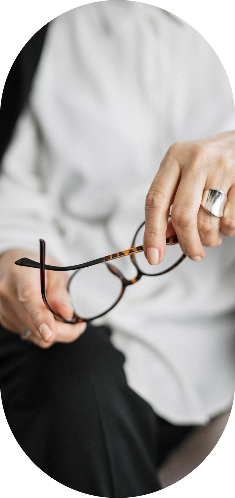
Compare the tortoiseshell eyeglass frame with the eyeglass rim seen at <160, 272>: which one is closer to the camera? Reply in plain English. I'd say the tortoiseshell eyeglass frame.
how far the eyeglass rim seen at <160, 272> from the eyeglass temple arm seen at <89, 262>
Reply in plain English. approx 9.7 cm
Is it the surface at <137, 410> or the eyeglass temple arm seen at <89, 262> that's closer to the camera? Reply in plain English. The closer one is the eyeglass temple arm seen at <89, 262>.
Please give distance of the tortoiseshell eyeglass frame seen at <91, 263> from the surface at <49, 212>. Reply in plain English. That's roughly 22.5 cm.
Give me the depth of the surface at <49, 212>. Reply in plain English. Depth: 49.4 cm.
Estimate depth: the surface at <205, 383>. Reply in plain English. Roughly 45.0 cm.
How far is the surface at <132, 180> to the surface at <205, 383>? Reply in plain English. Around 27.8 cm, point to point.
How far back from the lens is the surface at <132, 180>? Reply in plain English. Its depth is about 47.0 cm.
